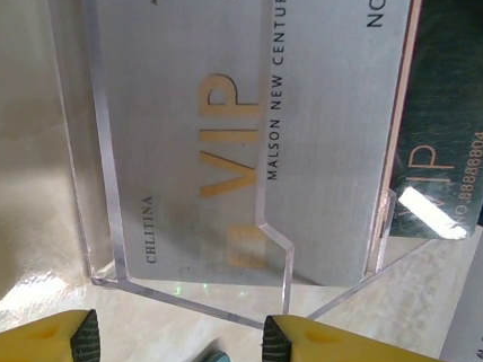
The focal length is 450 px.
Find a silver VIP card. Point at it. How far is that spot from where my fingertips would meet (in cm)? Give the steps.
Where the fingertips would meet: at (182, 333), depth ≈ 9.4 cm
Silver VIP card: at (247, 20), depth ≈ 8.1 cm
Ahead = object depth − fingertip depth = 8.1 − 9.4 = -1.3 cm
Right of the fingertips ≈ 1.2 cm
Down from the fingertips ≈ -6.2 cm
Straight-line distance = √(ahead² + right² + down²) = √((-1.3)² + 1.2² + (-6.2)²) = 6.4 cm
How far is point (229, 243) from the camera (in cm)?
10.0
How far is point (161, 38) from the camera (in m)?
0.084
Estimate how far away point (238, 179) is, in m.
0.093
